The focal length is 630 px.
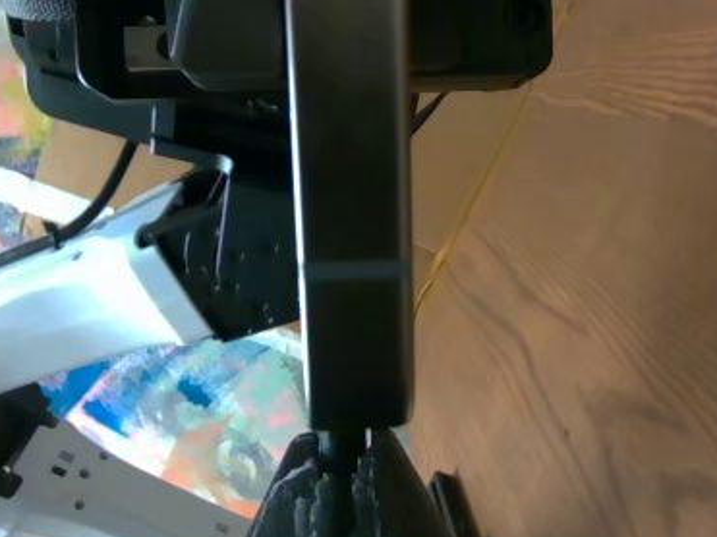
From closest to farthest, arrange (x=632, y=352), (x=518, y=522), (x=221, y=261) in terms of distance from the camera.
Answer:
1. (x=221, y=261)
2. (x=632, y=352)
3. (x=518, y=522)

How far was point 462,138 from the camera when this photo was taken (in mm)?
908

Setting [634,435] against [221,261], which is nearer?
[221,261]

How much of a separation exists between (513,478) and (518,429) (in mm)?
43

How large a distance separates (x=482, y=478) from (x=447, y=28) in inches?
21.21

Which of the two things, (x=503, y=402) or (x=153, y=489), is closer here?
(x=153, y=489)

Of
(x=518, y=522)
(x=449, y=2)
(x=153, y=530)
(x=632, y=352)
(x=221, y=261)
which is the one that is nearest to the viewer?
(x=449, y=2)

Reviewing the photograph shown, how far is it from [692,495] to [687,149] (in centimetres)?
25.8

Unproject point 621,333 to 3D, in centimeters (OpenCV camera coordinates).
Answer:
(19.4, 4.8, 47.6)

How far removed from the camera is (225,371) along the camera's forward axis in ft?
3.235

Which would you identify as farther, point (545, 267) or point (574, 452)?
point (545, 267)

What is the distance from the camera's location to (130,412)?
99.4 centimetres

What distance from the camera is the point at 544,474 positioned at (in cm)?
49.8

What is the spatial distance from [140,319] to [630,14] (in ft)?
2.036

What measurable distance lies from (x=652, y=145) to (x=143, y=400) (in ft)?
2.656

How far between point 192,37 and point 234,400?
0.949 m

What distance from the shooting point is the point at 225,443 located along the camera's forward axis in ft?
3.363

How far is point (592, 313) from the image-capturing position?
1.712 ft

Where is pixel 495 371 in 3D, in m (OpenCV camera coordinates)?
(0.138, 0.104, 0.646)

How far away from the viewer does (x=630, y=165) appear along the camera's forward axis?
55.0 centimetres

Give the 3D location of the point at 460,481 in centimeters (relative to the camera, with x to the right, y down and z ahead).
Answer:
(9.9, 20.8, 62.2)

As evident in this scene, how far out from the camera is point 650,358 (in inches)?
17.05

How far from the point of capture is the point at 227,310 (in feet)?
0.852
